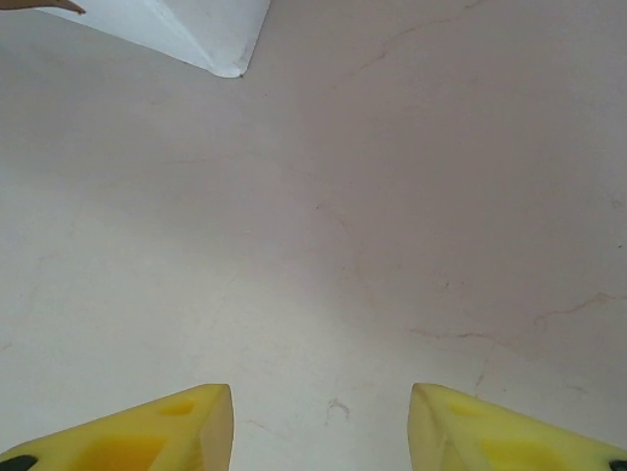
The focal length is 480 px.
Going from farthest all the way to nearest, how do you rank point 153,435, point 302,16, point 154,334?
point 302,16
point 154,334
point 153,435

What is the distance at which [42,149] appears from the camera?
0.32 metres

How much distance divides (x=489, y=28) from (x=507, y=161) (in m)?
0.07

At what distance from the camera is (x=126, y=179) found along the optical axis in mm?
290

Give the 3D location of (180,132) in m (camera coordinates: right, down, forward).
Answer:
(-0.080, -0.062, 0.287)

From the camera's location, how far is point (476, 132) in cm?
23.5

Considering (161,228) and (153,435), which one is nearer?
(153,435)

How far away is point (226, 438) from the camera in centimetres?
8.9

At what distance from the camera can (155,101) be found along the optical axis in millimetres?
299

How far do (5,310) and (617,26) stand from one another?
37.4 cm

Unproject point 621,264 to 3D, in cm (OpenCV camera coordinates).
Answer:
(13.2, 1.2, 20.2)

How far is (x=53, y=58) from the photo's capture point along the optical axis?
0.34 metres

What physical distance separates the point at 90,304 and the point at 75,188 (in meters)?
0.08

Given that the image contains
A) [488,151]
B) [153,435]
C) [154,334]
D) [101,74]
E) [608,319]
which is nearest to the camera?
[153,435]

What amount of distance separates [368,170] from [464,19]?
0.10m

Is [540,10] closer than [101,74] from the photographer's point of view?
Yes

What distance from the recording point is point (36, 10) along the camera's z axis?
1.169 ft

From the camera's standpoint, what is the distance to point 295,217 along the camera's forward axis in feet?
0.82

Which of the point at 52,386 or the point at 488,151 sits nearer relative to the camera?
the point at 488,151

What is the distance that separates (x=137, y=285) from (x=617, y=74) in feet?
0.88

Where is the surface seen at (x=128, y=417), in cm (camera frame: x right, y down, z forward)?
(-3.0, 2.9, 7.6)

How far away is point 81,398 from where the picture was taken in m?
0.26
